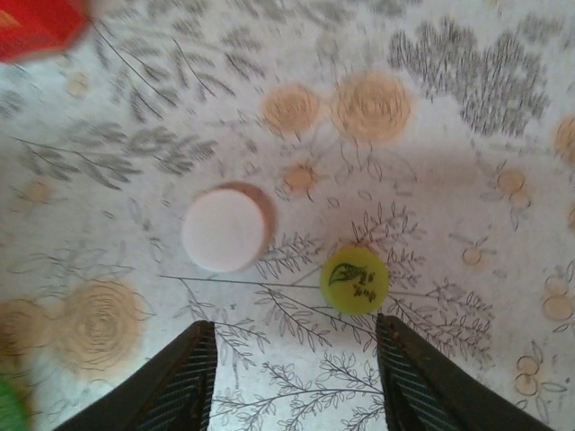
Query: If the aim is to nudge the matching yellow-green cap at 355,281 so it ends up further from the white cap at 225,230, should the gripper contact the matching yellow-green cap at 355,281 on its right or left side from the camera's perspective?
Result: Left
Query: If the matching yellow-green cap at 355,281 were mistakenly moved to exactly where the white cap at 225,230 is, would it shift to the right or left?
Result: Left
